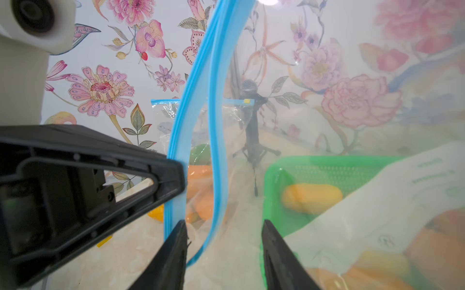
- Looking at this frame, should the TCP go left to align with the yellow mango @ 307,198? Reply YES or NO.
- NO
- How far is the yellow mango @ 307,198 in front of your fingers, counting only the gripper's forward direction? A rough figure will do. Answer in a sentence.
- The approach-axis offset between the TCP and the yellow mango @ 307,198 is 19 cm.
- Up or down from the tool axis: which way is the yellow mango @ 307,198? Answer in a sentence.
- For pointing at the yellow mango @ 307,198, the required vertical shift in the gripper frame is down.
